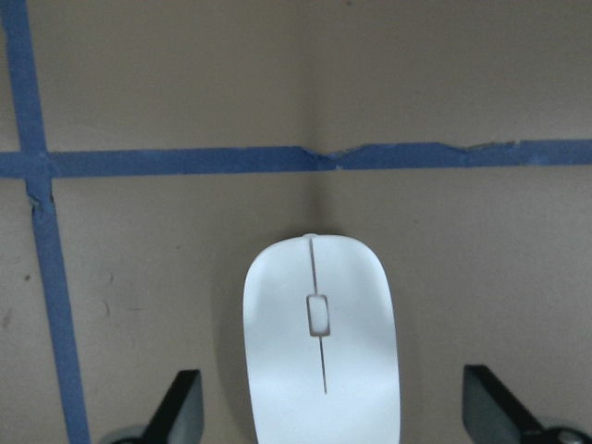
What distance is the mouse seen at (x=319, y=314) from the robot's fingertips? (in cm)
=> 2.3
